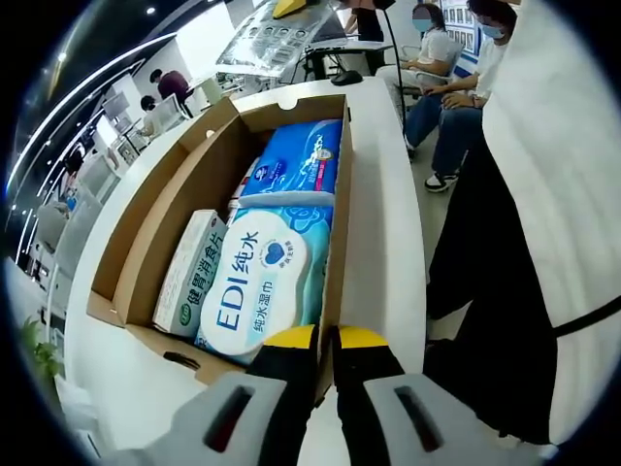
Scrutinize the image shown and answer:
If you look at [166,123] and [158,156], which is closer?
[158,156]

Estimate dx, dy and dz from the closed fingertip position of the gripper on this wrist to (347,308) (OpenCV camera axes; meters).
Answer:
(0.025, 0.010, 0.049)

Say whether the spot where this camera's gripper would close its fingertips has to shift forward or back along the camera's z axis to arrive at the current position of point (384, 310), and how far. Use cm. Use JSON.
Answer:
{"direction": "forward", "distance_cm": 4.1}

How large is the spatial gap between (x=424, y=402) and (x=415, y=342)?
118 millimetres

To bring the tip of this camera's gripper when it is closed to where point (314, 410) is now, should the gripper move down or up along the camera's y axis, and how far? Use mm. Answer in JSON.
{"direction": "down", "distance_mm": 93}

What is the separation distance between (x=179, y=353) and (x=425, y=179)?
141.5cm

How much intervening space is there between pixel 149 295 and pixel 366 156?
30.4 cm

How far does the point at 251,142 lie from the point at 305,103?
0.099m

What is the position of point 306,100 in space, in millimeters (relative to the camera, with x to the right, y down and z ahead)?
(-20, -176, 218)

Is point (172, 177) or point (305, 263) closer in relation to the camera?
point (305, 263)

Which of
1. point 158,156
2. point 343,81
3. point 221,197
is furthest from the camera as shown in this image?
point 158,156

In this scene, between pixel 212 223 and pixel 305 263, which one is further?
pixel 212 223

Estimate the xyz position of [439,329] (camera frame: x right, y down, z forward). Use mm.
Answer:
(532, 410, 759)

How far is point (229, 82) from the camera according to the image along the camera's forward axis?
8.101ft

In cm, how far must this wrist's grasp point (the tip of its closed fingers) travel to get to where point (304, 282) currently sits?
2.5

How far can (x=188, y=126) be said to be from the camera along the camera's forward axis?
60.3 cm

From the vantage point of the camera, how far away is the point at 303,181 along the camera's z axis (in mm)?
174

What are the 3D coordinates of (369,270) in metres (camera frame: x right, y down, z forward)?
(0.044, 0.029, 0.187)

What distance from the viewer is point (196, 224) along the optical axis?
16.5 centimetres

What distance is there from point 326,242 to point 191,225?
0.127 meters

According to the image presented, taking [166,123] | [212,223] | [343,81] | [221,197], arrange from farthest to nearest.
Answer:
[166,123], [343,81], [221,197], [212,223]

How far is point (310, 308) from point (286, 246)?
0.150 feet

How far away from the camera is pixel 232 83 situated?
7.855 feet

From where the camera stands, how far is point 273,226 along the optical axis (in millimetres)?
153

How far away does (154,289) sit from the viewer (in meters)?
0.130

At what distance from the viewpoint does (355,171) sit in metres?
0.259

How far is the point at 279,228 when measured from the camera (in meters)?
0.151
